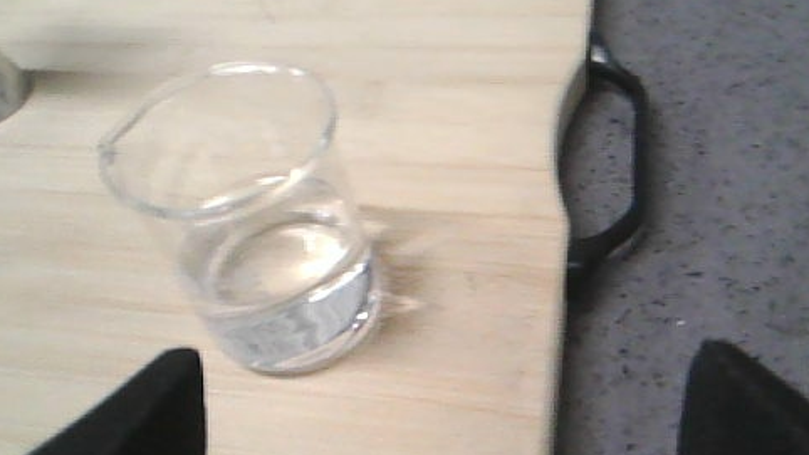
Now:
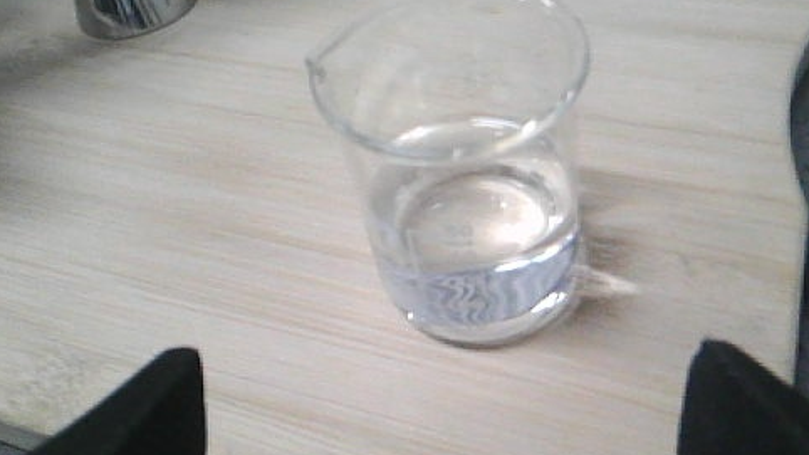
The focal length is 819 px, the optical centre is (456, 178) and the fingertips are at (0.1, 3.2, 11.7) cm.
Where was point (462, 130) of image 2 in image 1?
[247, 189]
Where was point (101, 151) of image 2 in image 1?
out of view
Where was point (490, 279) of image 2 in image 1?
[295, 312]
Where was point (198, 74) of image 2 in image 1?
[34, 163]
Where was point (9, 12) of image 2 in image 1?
out of view
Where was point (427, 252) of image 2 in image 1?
[239, 297]
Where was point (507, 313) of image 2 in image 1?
[317, 340]
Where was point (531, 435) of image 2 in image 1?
[340, 442]
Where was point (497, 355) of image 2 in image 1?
[312, 378]
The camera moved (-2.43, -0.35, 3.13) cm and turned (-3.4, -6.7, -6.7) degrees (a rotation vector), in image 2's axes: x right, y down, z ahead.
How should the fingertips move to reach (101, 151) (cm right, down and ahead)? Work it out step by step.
Same point in image 1: out of view, so can't triangulate
Depth by eye ≈ 23.2 cm
Right of the camera = (x − centre x) × depth ÷ focal length = (101 − 456) × 23.2 ÷ 819 = -10.1 cm
Down from the camera = (y − centre y) × depth ÷ focal length = (151 − 178) × 23.2 ÷ 819 = -0.8 cm
From the fingertips = (right, down, depth) − fingertips = (-10.1, -0.8, 23.2) − (0.1, 3.2, 11.7) = (-10.2, -4.0, 11.5) cm
Between the fingers? no
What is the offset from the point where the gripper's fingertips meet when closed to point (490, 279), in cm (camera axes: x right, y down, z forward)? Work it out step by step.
Same point in image 1: (295, 312)
Lens distortion: small
With the camera's turn undone = (295, 312) rotated by (3.4, 6.7, 6.7) degrees = (382, 247)
Parallax in x = 382 − 490 = -108 px
Pixels from centre = 382 − 456 = -74 px
Depth = (focal length × move right − pixels from centre × move ahead) ÷ parallax = (819 × (-2.43) − (-74) × 3.13) ÷ (-108) = (-1990.17 − (-231.62)) ÷ (-108) = -1758.55 ÷ (-108) = 16.3 cm
Right of the camera = (x − centre x) × depth ÷ focal length = (490 − 456) × 16.3 ÷ 819 = 0.7 cm
Down from the camera = (y − centre y) × depth ÷ focal length = (279 − 178) × 16.3 ÷ 819 = 2.0 cm
From the fingertips = (right, down, depth) − fingertips = (0.7, 2.0, 16.3) − (0.1, 3.2, 11.7) = (0.6, -1.2, 4.6) cm
Between the fingers? no
